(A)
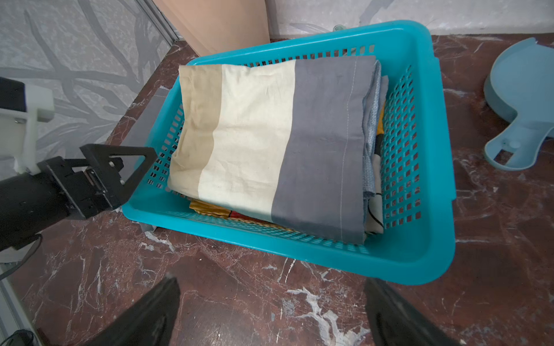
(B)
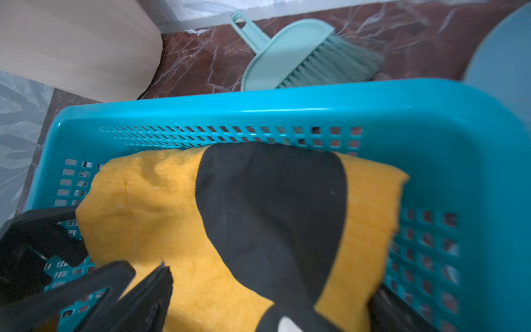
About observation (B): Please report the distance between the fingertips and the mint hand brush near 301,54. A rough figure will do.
~21cm
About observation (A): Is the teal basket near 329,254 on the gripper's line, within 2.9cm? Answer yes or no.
no
